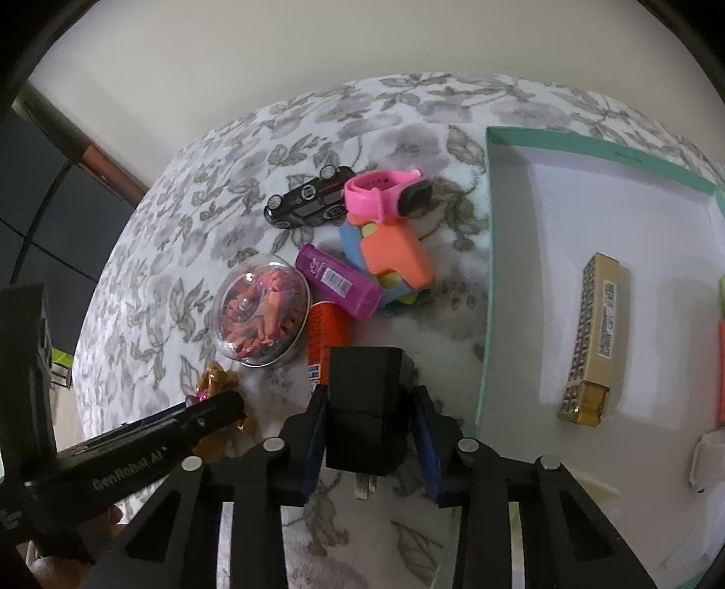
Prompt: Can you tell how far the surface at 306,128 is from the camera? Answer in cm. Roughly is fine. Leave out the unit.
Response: 27

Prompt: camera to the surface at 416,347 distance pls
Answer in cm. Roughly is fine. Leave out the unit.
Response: 14

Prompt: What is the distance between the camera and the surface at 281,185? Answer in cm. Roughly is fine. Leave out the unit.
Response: 24

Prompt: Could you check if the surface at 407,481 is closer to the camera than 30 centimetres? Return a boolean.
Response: true

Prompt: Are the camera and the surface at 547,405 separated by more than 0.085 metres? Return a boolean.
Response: true

